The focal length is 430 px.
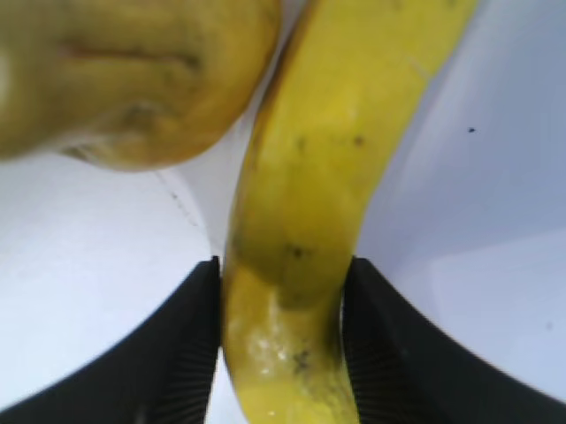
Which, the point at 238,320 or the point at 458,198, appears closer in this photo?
the point at 238,320

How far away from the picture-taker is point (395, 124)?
91 millimetres

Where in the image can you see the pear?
(133, 79)

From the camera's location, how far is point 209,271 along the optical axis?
10.7cm

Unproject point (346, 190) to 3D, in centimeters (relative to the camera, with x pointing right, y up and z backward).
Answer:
(1.3, 0.1, -9.1)

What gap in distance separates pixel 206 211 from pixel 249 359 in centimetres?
4.6

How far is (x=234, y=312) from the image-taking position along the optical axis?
9.9cm

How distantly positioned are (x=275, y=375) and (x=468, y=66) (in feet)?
0.299

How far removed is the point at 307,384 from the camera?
104mm

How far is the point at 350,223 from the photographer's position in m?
0.095

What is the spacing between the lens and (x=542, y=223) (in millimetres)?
128

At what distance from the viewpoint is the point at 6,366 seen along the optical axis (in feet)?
0.500

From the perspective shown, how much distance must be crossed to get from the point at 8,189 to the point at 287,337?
0.094 meters

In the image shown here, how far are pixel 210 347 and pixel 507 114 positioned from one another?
97mm

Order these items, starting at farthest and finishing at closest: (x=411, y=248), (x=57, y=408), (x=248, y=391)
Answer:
(x=411, y=248) > (x=248, y=391) > (x=57, y=408)

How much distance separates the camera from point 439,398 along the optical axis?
60 mm

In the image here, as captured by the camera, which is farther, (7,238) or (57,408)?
(7,238)

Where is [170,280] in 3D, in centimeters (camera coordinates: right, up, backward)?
(-3.7, -2.7, -13.8)

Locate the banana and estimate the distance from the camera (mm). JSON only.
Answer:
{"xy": [318, 177], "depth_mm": 89}
